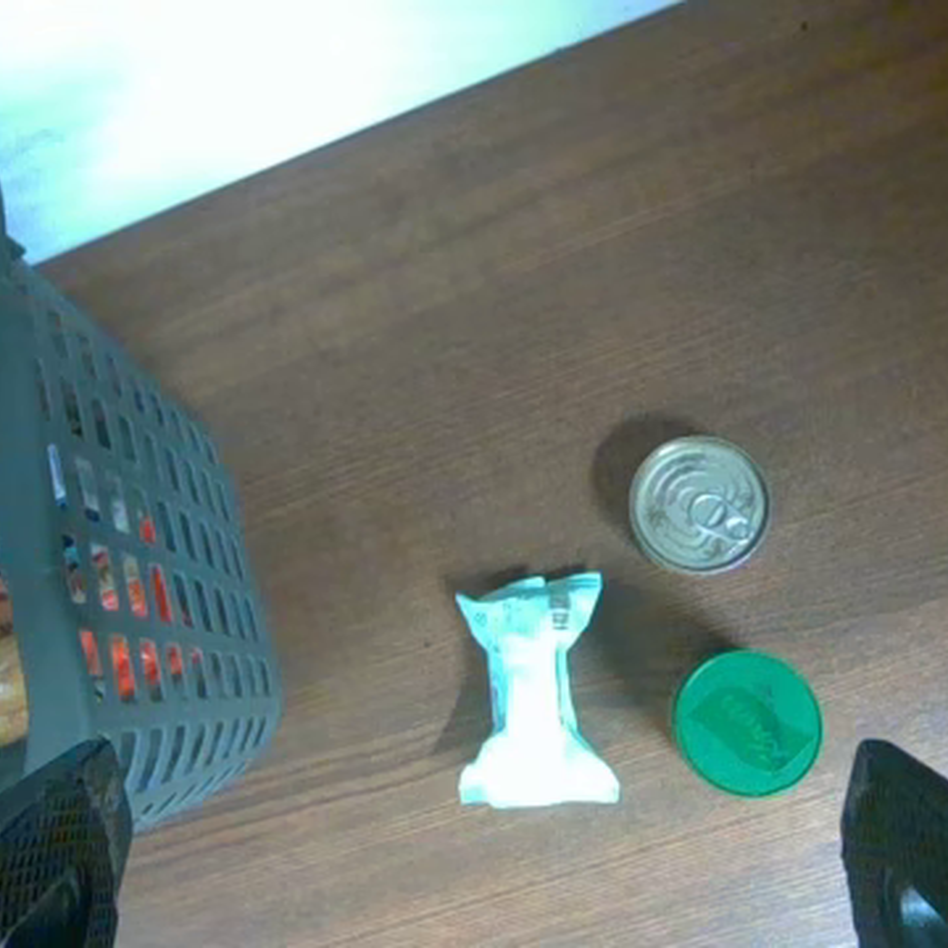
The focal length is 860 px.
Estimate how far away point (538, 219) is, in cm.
55.6
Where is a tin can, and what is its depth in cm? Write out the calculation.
Pixel: (699, 488)
Opposite edges: (630, 505), (767, 505)
Span in pixels = 767 - 630 = 137 px
Actual span ~ 7.3 cm
Distance from the camera = focal length * actual span / span in pixels = 860 * 7.3 / 137 = 45.8 cm
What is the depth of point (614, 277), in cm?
53.8
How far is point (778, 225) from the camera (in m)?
0.530
